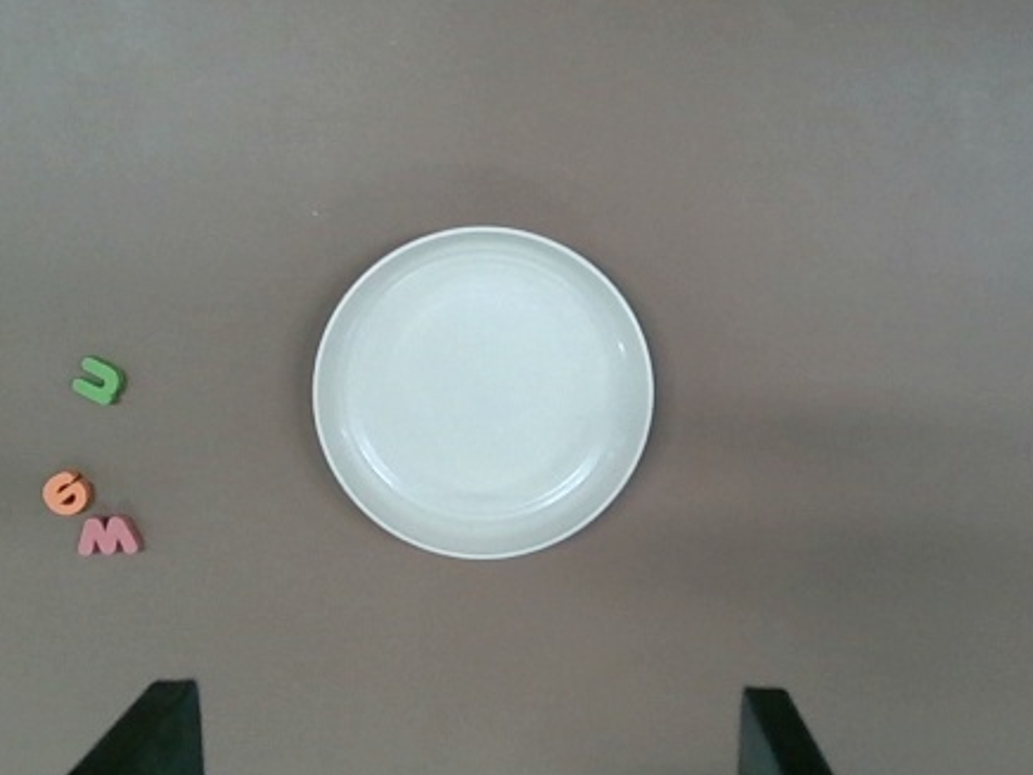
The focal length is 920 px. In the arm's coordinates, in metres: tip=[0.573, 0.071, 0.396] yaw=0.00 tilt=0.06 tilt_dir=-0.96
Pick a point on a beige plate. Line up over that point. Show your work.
Beige plate: at (482, 396)
Going straight down, the gripper lands at: (492, 366)
Error right in the picture ~ -0.007 m
Error up in the picture ~ -0.019 m
Picture right, in the arm's axes = (cos(yaw), sin(yaw)) = (cos(0.00), sin(0.00)) = (1.000, 0.000)
Picture up, in the arm's axes = (-sin(yaw), cos(yaw)) = (0.000, 1.000)
Move = error right * picture right + error up * picture up = -0.007 * (1.000, 0.000) + (-0.019) * (0.000, 1.000) = (-0.007, -0.019) m
Goal = tip + move = (0.573, 0.071) + (-0.007, -0.019) = (0.566, 0.052) m
Length of the move = sqrt((-0.007)**2 + (-0.019)**2) = 0.02025 m
Lined up before moving (within 0.02 m)? 0.02025 >= 0.02, so no
